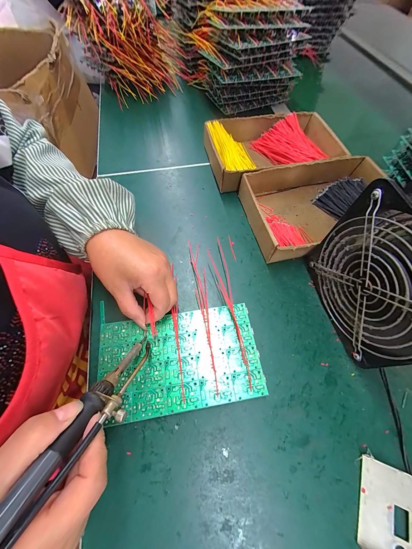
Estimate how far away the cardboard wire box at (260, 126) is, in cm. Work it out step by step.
Endpoints: (208, 162), (328, 125)
Actual size ≈ 23.7 cm
Size in pixels = √((328 - 208)² + (162 - 125)²) = 126 px
Focal length ≈ 220 px
Depth = focal length · actual size / size in pixels = 220 · 23.7 / 126 = 41.4 cm
